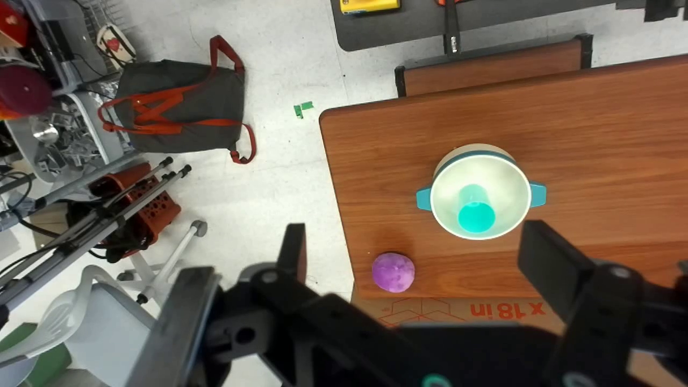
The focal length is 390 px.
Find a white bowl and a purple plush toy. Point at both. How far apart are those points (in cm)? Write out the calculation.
White bowl: at (446, 223), depth ≈ 55.1 cm
Purple plush toy: at (394, 273), depth ≈ 61.7 cm
Gap across the image ≈ 10.5 cm
Depth gap = 61.7 - 55.1 = 6.6 cm
Distance = sqrt(gap across the image^2 + depth gap^2) = sqrt(10.5^2 + 6.6^2) = 12.4 cm
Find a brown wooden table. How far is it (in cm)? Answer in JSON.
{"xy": [602, 123], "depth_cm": 50.2}
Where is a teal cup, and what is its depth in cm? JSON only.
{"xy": [477, 217], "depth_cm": 52.4}
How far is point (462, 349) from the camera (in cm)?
8.9
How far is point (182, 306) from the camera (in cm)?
10.1
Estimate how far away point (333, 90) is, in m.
1.326
